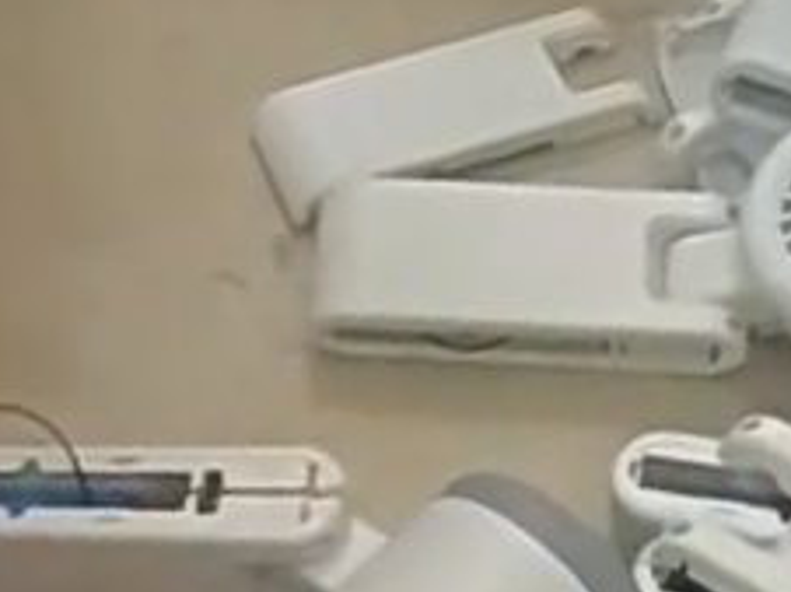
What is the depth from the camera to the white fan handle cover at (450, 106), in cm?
52.8
